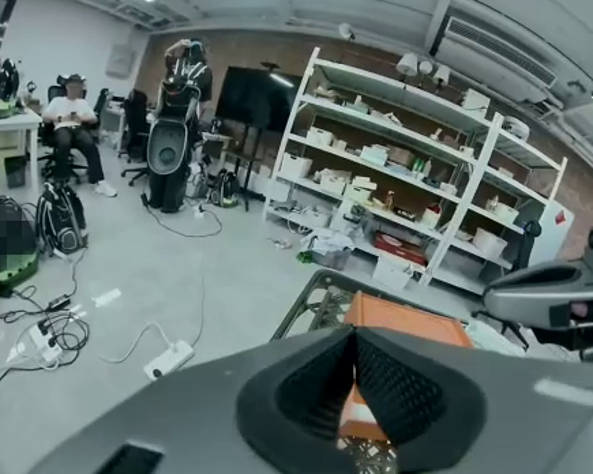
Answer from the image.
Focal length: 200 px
Depth to the point at column 271, row 145, please.
Answer: approximately 2.84 meters
What depth does the camera see the point at column 251, row 307 at?
Answer: approximately 1.28 meters
Find an orange box. Give the pixel, then the depth in metres. Write 'absent' for anything that's not in the picture.
Answer: column 397, row 313, 0.36 meters
